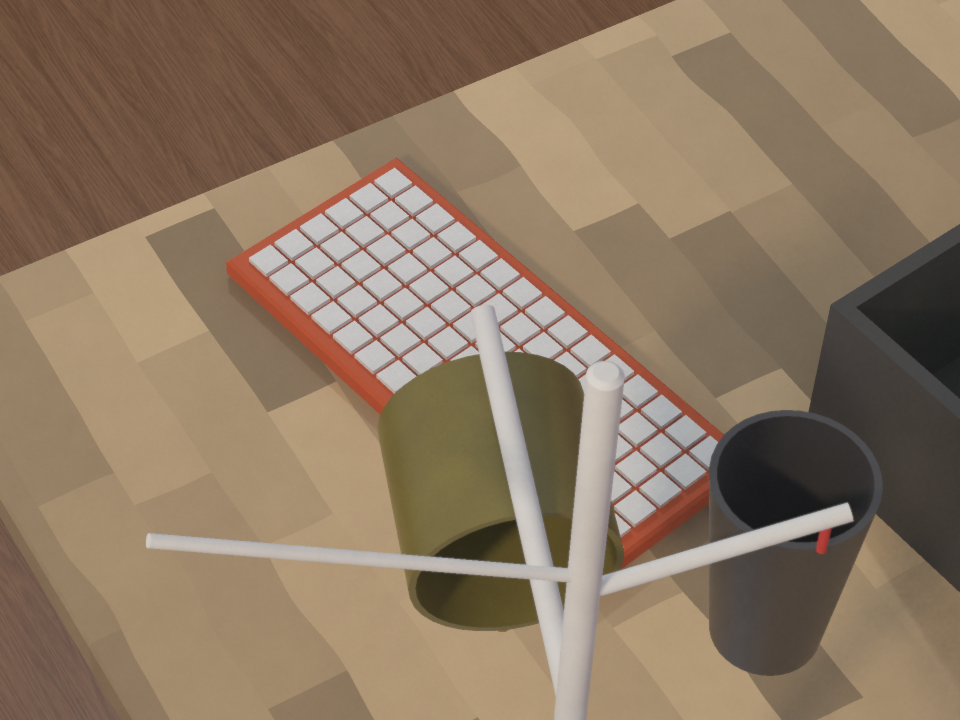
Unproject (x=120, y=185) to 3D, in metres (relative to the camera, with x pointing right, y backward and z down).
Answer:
(-0.334, -2.339, -0.162)

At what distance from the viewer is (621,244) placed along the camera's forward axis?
1.491 m

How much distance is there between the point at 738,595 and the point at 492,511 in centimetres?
11.2

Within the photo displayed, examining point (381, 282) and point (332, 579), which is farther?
point (381, 282)

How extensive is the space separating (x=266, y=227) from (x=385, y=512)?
8.67 inches

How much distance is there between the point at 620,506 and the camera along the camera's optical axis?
1348 mm

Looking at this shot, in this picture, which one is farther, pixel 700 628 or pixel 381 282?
pixel 381 282

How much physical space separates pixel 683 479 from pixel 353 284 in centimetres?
22.8

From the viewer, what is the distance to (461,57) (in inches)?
96.82

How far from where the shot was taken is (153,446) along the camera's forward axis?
138.7 cm

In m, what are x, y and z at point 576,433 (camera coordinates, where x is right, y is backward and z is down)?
(0.041, -1.056, 0.031)

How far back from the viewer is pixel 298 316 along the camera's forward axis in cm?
143.0

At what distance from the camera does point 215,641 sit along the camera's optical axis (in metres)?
1.307

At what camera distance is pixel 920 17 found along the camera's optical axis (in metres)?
1.622

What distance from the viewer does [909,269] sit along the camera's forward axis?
1323 mm

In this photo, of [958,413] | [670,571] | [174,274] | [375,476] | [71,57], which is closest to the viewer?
[670,571]

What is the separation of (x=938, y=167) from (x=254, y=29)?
108.5 centimetres

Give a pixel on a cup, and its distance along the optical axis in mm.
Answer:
(785,578), 939 mm
